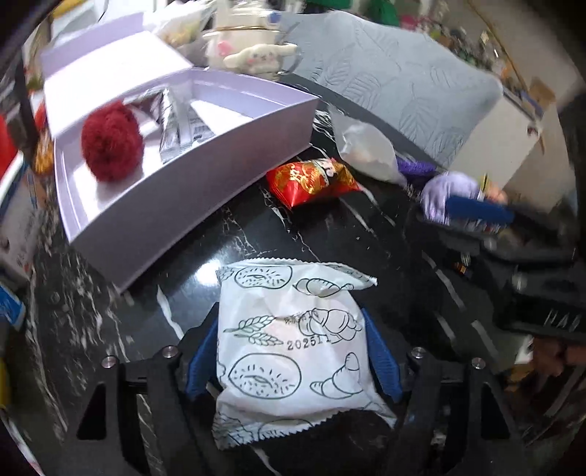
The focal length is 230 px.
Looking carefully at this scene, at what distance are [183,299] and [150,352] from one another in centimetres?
4.0

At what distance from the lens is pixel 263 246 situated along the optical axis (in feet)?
0.49

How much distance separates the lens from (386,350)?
0.254ft

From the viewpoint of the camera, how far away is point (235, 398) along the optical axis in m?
0.07

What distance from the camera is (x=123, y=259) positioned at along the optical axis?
10.7 cm

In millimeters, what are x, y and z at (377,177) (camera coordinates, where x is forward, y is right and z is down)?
(190, 79, -65)

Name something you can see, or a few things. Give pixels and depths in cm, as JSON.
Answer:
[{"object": "black marble counter", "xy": [329, 234], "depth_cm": 16.3}, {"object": "white bread packet", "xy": [293, 351], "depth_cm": 8.1}, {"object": "lilac box", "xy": [182, 197], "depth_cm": 12.6}]

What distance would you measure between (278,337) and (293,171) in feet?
0.36

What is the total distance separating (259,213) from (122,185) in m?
0.14

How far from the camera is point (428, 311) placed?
138mm

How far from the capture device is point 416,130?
358 mm

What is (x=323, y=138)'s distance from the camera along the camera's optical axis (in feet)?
0.78

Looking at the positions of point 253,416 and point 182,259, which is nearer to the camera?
point 253,416

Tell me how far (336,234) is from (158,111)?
21.8 centimetres

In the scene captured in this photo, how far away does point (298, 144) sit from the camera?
20.1 cm

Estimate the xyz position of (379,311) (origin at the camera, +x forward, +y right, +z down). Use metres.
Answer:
(0.135, 0.057, 0.042)

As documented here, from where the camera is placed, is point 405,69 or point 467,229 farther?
point 405,69

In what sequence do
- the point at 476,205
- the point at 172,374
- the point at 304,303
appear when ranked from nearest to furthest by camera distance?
the point at 172,374 < the point at 304,303 < the point at 476,205
